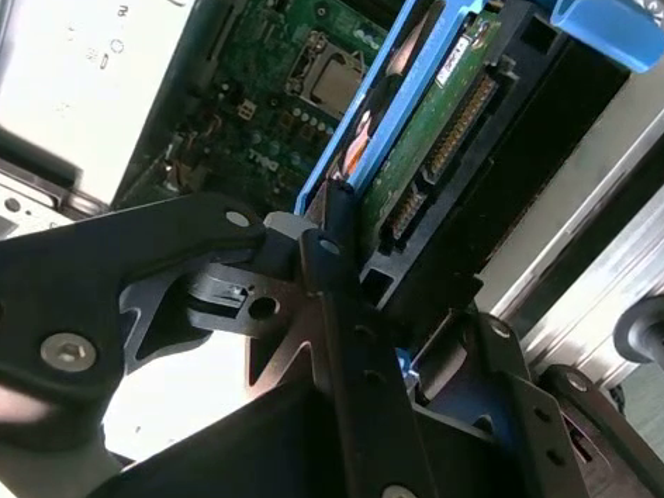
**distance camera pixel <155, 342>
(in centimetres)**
About 10.1 cm from the camera.

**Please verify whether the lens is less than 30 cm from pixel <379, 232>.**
yes

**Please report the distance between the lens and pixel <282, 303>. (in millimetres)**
It's roughly 111 mm from the lens.

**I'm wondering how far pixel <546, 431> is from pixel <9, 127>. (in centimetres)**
roughly 31.5 cm

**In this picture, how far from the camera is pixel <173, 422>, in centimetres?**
Estimated at 62.3 cm.

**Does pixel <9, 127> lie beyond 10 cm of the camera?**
yes

